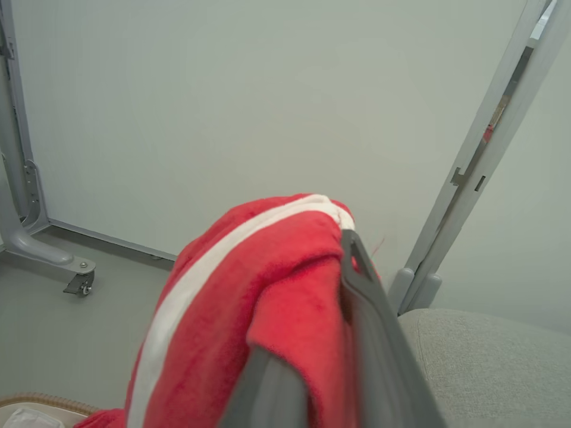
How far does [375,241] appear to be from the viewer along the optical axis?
2.292 feet

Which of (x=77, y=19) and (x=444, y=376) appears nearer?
(x=444, y=376)

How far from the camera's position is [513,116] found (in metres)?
0.522

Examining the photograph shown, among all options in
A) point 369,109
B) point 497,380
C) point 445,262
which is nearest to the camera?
point 497,380

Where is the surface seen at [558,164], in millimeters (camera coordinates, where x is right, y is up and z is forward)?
(555, 105, 527)

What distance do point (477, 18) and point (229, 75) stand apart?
471 mm

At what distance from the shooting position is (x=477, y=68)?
1.677ft

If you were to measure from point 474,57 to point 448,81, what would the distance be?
56 mm

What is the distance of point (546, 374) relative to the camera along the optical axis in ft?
0.991

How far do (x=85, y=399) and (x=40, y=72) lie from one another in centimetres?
72.3

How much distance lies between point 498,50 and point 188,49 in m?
0.589

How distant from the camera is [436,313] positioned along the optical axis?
42.6 cm

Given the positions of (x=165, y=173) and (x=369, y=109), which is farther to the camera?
(x=165, y=173)

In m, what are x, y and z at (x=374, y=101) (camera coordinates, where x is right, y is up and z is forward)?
(0.179, 0.226, 0.581)

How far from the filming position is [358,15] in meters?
0.521

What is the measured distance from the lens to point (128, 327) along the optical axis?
2.374ft

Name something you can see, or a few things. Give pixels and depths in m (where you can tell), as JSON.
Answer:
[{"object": "basket", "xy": [29, 400], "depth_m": 0.411}, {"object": "striped garment", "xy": [274, 279]}, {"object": "seat", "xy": [535, 368], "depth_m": 0.311}]

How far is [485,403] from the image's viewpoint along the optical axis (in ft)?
0.898
